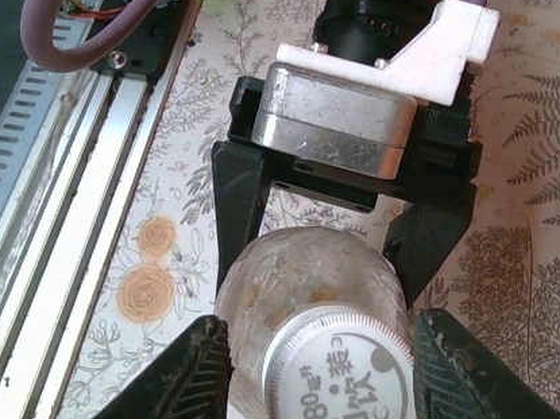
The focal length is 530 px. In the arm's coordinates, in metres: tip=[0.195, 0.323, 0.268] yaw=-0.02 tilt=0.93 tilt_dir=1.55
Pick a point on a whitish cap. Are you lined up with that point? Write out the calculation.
Whitish cap: pixel (342, 390)
Spot straight below the gripper: (320, 335)
Error right in the picture ≈ 0.003 m
Error up in the picture ≈ -0.009 m
Picture right, in the arm's axes = (cos(yaw), sin(yaw)) = (cos(-0.02), sin(-0.02)) = (1.000, -0.020)
Picture up, in the arm's axes = (-sin(yaw), cos(yaw)) = (0.020, 1.000)
Move = error right * picture right + error up * picture up = 0.003 * (1.000, -0.020) + (-0.009) * (0.020, 1.000) = (0.003, -0.009) m
Goal = tip + move = (0.195, 0.323) + (0.003, -0.009) = (0.198, 0.314) m
Distance to move = sqrt(0.003^2 + (-0.009)^2) = 0.009 m
Lined up (within 0.02 m)? 0.009 < 0.02, so yes
